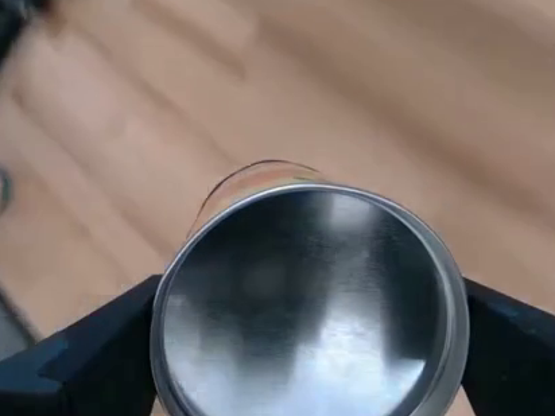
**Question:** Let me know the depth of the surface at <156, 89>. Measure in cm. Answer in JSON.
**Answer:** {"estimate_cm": 51.4}

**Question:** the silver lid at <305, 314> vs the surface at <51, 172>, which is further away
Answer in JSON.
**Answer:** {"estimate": "surface at <51, 172>"}

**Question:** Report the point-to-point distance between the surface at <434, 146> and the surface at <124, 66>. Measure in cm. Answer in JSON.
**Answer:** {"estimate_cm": 37.4}

